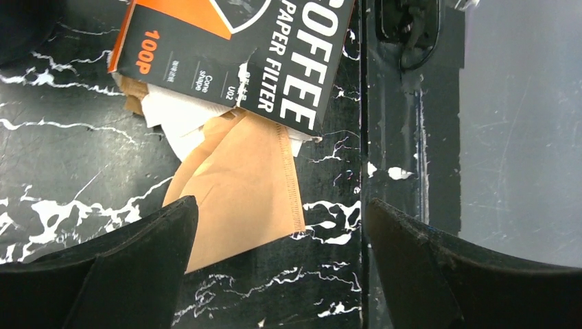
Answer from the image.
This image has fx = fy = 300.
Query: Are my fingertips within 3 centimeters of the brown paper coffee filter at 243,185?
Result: No
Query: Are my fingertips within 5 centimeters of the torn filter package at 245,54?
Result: No
